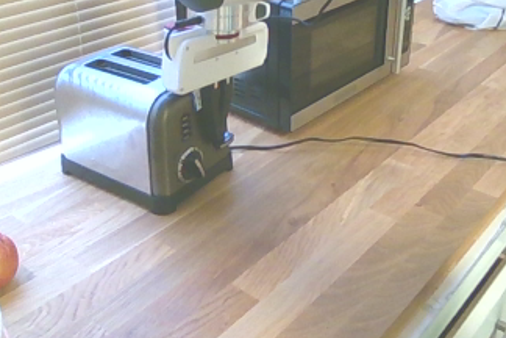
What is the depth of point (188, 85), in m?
0.850
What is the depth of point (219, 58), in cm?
88.9
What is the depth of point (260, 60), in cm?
96.9
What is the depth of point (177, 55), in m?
0.824
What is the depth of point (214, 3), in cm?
72.3
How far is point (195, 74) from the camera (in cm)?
85.7
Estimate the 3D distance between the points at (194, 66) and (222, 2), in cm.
14.3
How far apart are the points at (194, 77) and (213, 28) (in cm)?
7.0
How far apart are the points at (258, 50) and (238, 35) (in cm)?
7.6
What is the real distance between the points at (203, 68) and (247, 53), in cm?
9.6
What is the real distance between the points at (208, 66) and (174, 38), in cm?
7.1
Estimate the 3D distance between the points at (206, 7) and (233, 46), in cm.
19.1
